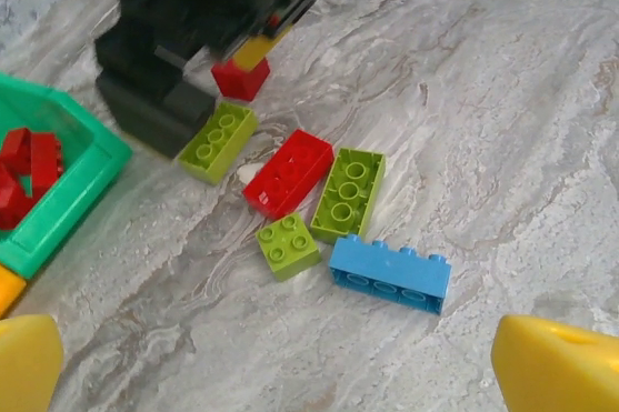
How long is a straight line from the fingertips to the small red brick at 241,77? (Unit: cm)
29.2cm
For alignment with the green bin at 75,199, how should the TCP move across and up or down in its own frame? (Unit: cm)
left by 14.8cm, down by 8.2cm
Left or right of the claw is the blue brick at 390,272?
right
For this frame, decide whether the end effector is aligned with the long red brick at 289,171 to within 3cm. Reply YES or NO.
NO
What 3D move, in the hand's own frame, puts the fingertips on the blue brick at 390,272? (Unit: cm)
right by 6.3cm, down by 7.7cm, forward by 12.3cm
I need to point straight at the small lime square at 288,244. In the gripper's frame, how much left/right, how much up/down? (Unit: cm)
right by 0.9cm, down by 8.6cm
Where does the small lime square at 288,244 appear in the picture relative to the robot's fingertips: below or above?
above
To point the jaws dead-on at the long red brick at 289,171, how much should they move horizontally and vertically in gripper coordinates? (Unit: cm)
right by 1.1cm, down by 5.6cm
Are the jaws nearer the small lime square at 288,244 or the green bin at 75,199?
the small lime square
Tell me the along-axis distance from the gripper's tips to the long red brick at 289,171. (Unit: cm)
20.7cm
